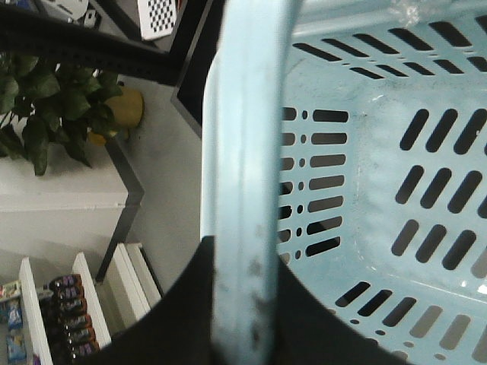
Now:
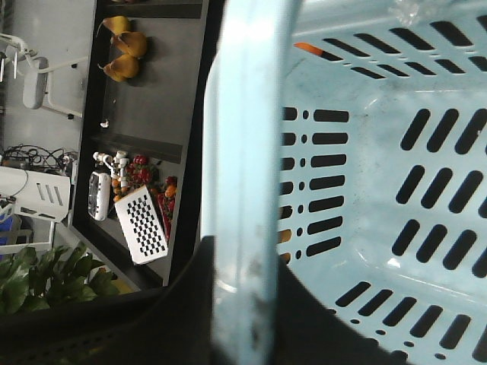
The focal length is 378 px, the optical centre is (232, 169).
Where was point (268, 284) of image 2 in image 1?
moved
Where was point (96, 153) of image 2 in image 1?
out of view
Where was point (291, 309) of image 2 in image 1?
on the gripper
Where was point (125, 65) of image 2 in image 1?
out of view
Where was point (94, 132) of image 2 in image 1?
out of view
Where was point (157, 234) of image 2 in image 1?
[168, 13]
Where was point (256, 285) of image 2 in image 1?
moved
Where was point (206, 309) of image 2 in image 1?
on the gripper
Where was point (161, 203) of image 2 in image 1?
out of view
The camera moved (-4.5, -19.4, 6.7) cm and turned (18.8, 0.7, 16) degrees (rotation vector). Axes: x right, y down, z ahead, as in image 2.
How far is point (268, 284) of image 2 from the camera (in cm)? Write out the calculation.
Match in image 1: it moved, so can't triangulate
Depth ~ 8.2 cm
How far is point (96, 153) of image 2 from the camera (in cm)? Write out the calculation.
Match in image 1: out of view, so can't triangulate
Depth ~ 138.3 cm
